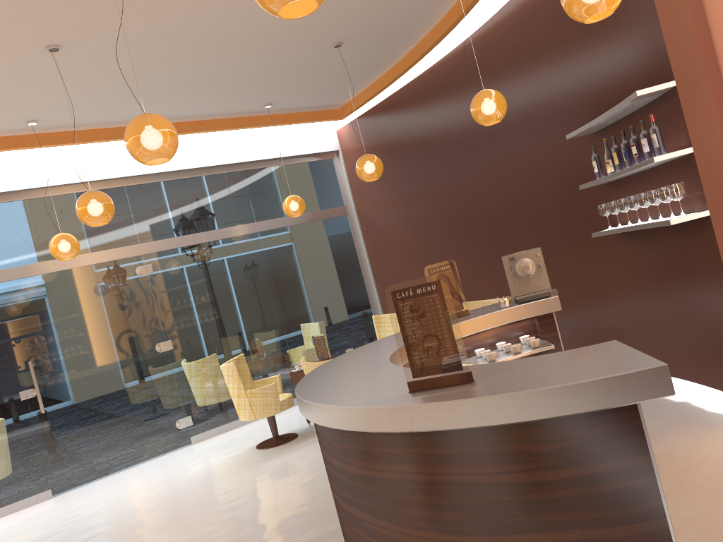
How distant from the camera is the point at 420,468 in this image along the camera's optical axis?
2.27 metres

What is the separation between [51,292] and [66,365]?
2.88ft

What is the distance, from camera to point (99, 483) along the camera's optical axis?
7187 mm

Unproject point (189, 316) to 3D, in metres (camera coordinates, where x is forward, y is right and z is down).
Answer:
(8.17, -2.24, 0.59)

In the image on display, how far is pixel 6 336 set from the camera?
23.1 feet

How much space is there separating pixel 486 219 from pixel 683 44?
11.5 ft

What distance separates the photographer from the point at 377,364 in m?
3.27

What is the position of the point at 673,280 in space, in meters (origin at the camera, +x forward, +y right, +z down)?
(4.80, 2.39, 0.07)

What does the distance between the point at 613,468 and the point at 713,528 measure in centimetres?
146

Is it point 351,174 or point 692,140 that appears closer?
point 692,140

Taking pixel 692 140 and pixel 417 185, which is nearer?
pixel 692 140

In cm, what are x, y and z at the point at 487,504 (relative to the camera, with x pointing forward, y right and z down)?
(212, 43, 79)

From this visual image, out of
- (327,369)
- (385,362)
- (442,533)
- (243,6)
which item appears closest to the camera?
(442,533)

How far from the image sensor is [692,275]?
4498 mm

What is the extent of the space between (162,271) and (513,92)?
15.8 feet

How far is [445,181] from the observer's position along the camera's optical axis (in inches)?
311

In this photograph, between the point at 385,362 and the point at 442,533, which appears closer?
the point at 442,533

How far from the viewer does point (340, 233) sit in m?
9.59

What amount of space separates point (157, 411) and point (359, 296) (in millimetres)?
3379

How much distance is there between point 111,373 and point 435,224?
14.6 ft

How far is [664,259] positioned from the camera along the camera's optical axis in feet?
15.9

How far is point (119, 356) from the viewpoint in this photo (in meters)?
7.64

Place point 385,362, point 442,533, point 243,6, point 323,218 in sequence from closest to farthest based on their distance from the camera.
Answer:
point 442,533, point 385,362, point 243,6, point 323,218
